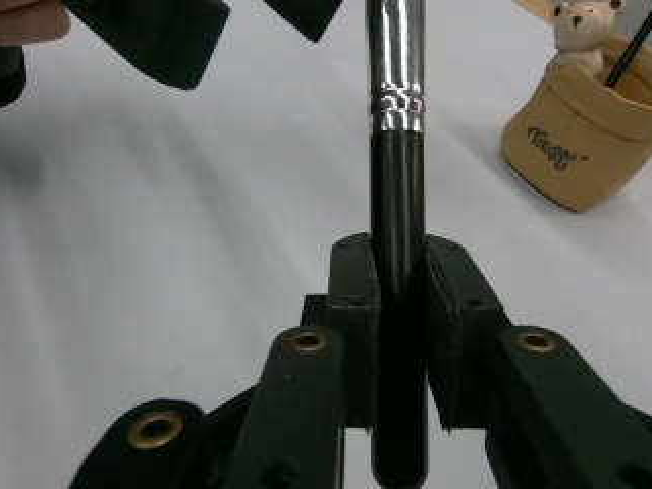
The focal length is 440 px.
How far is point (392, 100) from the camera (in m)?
0.081
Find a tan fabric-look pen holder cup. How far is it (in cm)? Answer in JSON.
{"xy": [585, 133], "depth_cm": 23.8}
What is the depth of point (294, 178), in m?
0.261
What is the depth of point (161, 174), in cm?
25.0
